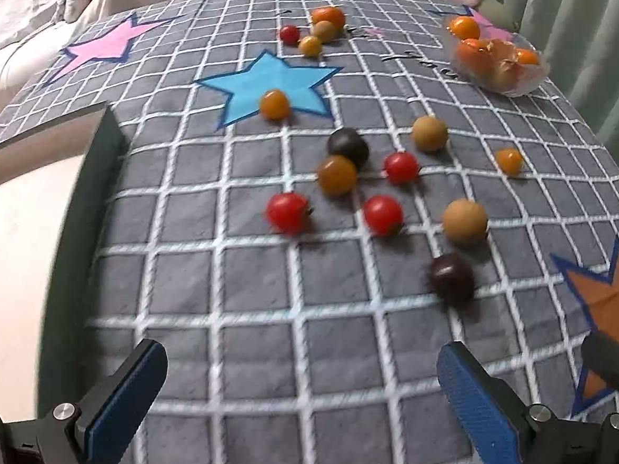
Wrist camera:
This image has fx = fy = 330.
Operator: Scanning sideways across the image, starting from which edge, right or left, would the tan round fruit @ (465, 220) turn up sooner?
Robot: Right.
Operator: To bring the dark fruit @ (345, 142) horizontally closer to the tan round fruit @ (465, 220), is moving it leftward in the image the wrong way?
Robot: Yes.
